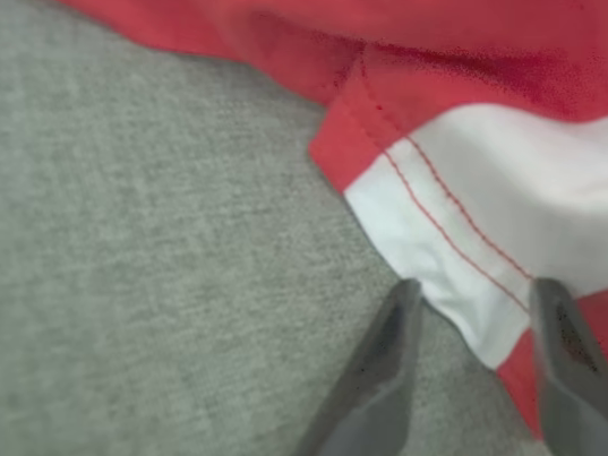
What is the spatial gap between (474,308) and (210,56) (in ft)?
0.226

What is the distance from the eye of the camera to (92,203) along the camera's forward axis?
0.099m

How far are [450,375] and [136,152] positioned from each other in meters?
0.066

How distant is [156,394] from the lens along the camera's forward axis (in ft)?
0.286

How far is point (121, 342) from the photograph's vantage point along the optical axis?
3.53 inches

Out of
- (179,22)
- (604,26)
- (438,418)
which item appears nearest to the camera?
(604,26)

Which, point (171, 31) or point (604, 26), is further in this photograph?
point (171, 31)

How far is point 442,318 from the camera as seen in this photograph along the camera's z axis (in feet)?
0.323

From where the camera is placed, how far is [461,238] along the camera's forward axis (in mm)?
95

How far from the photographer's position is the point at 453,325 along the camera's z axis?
0.322ft

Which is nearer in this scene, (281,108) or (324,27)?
(324,27)

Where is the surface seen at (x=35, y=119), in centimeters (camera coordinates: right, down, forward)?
(-4.2, -1.8, 10.4)

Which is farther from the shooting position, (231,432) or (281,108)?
(281,108)

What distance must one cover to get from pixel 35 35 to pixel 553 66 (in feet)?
0.296

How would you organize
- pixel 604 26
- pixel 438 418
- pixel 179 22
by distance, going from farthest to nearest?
1. pixel 179 22
2. pixel 438 418
3. pixel 604 26

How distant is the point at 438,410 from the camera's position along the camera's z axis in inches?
3.58

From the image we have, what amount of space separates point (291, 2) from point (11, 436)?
7.3 cm

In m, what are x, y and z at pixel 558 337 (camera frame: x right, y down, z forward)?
(0.037, 0.017, 0.075)

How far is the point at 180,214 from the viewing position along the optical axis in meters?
0.100

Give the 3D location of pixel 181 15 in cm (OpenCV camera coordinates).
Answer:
(-2.1, -3.8, 11.0)

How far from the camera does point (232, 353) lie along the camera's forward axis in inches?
3.58

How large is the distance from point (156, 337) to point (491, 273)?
54mm

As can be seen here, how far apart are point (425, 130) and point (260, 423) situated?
2.12 inches
